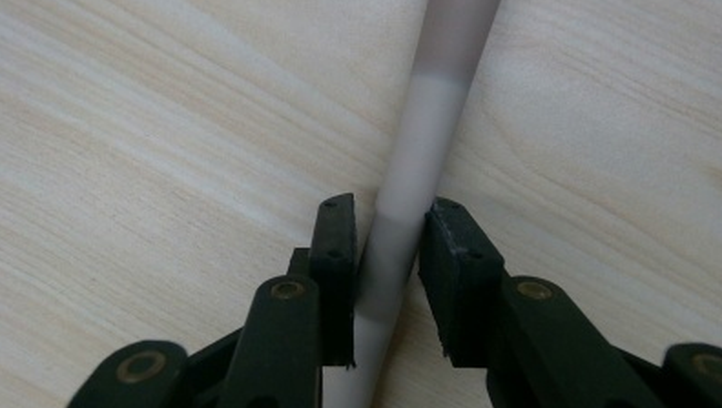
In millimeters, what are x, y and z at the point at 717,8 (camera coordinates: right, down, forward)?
(90, -50, 101)

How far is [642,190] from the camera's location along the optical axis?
0.106 meters

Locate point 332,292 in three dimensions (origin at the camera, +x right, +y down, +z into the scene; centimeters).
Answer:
(-0.5, 1.6, 7.0)

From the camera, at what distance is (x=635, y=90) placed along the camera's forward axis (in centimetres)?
10.4

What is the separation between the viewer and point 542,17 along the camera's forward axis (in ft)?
0.343

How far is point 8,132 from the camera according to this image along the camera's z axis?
11.9 centimetres

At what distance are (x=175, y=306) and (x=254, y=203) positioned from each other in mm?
40

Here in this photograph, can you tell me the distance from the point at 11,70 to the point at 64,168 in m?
0.034

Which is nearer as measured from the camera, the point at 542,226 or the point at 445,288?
the point at 445,288

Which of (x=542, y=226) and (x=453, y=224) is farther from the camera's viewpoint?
(x=542, y=226)

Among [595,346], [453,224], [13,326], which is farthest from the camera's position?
[13,326]

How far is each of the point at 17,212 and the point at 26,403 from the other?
62 millimetres

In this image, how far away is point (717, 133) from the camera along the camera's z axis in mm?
103

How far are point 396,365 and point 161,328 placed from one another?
0.072 meters

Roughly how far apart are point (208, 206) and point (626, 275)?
0.118m

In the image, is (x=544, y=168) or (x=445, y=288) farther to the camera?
(x=544, y=168)

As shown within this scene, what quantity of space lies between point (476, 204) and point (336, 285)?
0.056 meters

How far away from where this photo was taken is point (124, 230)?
0.118 m

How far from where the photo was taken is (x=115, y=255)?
0.391 ft

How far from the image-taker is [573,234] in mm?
108

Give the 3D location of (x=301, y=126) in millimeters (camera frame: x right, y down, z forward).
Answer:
(-17, -22, 112)

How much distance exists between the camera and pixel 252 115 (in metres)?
0.113

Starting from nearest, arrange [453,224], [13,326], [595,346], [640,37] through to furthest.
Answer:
1. [595,346]
2. [453,224]
3. [640,37]
4. [13,326]
